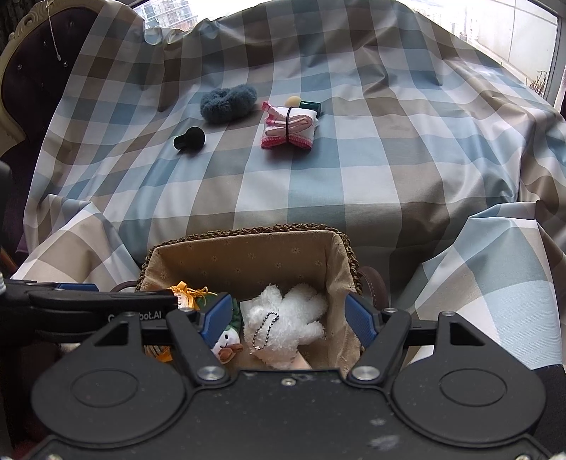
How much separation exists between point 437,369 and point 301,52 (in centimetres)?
63.6

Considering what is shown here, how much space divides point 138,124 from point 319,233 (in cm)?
56.4

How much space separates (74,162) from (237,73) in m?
0.47

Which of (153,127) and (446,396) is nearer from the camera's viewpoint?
(446,396)

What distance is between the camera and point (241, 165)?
13.84 inches

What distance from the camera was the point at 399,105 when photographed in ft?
1.28

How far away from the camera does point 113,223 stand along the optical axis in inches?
13.35

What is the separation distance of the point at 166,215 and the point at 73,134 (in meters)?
0.49

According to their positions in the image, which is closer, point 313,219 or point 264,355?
point 264,355

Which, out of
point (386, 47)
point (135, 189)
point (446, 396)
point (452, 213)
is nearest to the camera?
point (446, 396)

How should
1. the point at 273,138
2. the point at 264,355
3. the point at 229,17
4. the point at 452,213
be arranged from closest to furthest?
the point at 264,355 < the point at 452,213 < the point at 273,138 < the point at 229,17

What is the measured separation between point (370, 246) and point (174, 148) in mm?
359

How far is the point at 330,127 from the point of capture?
0.37 meters

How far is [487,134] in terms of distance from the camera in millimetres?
317

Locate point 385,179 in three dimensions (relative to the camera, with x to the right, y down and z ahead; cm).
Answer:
(11.4, -6.4, 29.7)

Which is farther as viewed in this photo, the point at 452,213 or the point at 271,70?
the point at 271,70

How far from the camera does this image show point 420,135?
13.14 inches

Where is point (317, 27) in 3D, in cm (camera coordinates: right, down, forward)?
(6.7, -47.5, 47.4)

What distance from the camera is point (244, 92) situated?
0.41m

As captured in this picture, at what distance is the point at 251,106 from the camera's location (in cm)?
43.6

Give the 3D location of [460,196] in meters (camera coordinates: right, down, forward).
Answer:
(0.203, -0.044, 0.265)

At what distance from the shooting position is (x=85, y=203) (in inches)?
13.13

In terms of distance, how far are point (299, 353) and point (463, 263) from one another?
0.616ft
